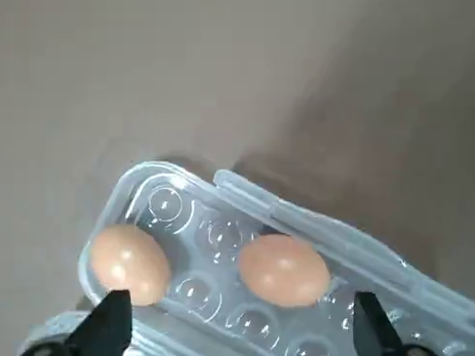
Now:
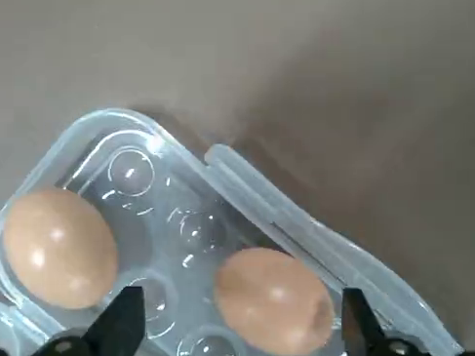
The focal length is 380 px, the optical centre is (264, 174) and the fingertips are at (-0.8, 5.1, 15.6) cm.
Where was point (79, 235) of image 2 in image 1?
[141, 253]
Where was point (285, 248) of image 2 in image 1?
[284, 232]
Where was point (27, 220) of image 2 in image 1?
[105, 249]
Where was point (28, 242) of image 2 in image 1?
[109, 264]
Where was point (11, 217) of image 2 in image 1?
[94, 249]
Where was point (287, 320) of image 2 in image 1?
[295, 279]
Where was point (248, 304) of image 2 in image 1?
[265, 276]
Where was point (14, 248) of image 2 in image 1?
[100, 270]
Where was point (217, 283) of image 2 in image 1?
[241, 269]
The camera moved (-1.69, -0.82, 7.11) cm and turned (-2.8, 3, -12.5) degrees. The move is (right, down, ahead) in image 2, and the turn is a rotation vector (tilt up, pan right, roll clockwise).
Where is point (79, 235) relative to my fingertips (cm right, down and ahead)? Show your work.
Match in image 1: (141, 253)
Lens distortion: small
With the camera's turn undone = (141, 253) rotated by (2.8, -3, 12.5) degrees = (107, 204)
Parallax in y = 204 - 235 = -31 px
Pixels from centre = 204 - 174 = 30 px
Depth = (focal length × move down - pixels from centre × move ahead) / parallax = (380 × (-0.82) - 30 × 7.11) / (-31) = (-311.6 - 213.3) / (-31) = -524.9 / (-31) = 16.9 cm
Right of the camera = (x - centre x) × depth / focal length = (79 - 264) × 16.9 / 380 = -8.2 cm
Down from the camera = (y - centre y) × depth / focal length = (235 - 174) × 16.9 / 380 = 2.7 cm
From the fingertips = (right, down, depth) - fingertips = (-8.2, 2.7, 16.9) - (-0.8, 5.1, 15.6) = (-7.4, -2.4, 1.3) cm
Between the fingers? no
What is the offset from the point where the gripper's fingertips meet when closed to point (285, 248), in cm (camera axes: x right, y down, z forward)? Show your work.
Match in image 1: (284, 232)
Lens distortion: small
With the camera's turn undone = (284, 232) rotated by (2.8, -3, 12.5) degrees = (253, 214)
Parallax in y = 214 - 248 = -34 px
Pixels from centre = 214 - 174 = 40 px
Depth = (focal length × move down - pixels from centre × move ahead) / parallax = (380 × (-0.82) - 40 × 7.11) / (-34) = (-311.6 - 284.4) / (-34) = -596 / (-34) = 17.5 cm
Right of the camera = (x - centre x) × depth / focal length = (285 - 264) × 17.5 / 380 = 1.0 cm
Down from the camera = (y - centre y) × depth / focal length = (248 - 174) × 17.5 / 380 = 3.4 cm
From the fingertips = (right, down, depth) - fingertips = (1.0, 3.4, 17.5) - (-0.8, 5.1, 15.6) = (1.8, -1.7, 1.9) cm
Between the fingers? no
